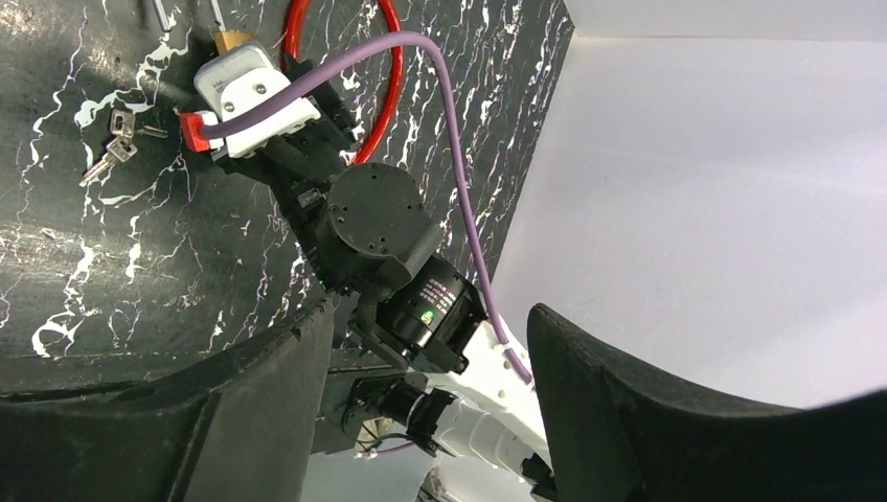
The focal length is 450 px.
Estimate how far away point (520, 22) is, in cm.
76.3
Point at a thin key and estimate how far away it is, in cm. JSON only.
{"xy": [106, 164], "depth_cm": 33.6}
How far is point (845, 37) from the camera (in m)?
0.730
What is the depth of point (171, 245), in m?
0.392
